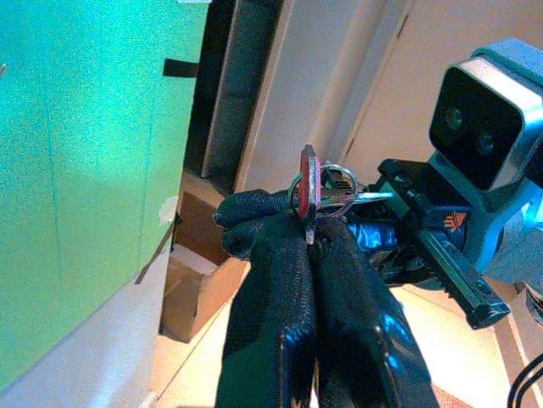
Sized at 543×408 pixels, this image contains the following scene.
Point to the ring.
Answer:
(339, 181)

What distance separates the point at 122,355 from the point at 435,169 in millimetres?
561

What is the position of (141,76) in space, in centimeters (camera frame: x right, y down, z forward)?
(-11.5, -11.3, 29.6)

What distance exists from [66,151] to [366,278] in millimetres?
256

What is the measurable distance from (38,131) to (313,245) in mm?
226

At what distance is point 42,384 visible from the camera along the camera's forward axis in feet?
1.18

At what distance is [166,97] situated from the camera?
34.3 cm

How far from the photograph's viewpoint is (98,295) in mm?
384

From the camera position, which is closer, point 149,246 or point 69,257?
point 69,257

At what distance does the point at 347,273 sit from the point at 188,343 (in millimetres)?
985

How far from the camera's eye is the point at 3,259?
24.0 centimetres

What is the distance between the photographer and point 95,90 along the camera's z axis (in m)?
0.25

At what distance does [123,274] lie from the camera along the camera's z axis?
1.374 ft

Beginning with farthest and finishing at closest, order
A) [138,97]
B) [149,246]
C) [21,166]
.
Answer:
[149,246], [138,97], [21,166]

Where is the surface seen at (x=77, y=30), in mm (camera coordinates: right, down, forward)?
(-127, -115, 220)

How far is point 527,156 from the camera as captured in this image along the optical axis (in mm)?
120

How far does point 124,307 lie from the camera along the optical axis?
0.47 metres

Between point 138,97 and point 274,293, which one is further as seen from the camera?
point 138,97
